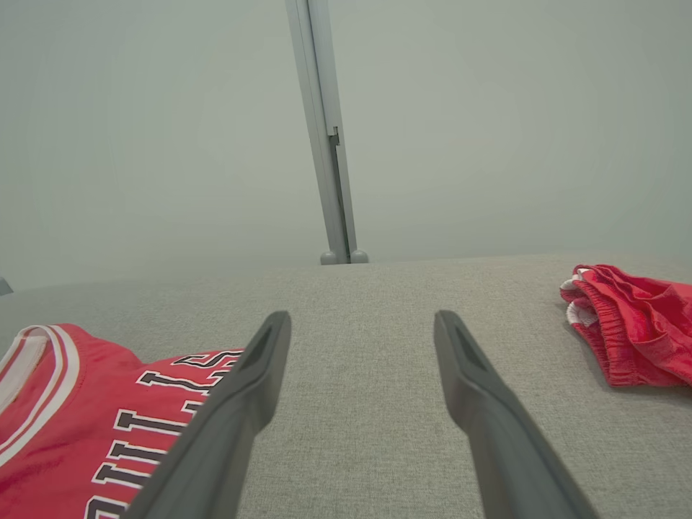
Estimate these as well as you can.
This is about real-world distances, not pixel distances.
the spot at pixel x=511, y=212 → the spot at pixel x=478, y=24 length - 13.4 inches
true distance the spot at pixel x=287, y=404 to the spot at pixel x=636, y=198 - 30.7 inches
estimated depth of the spot at pixel x=528, y=355 - 11.1 inches
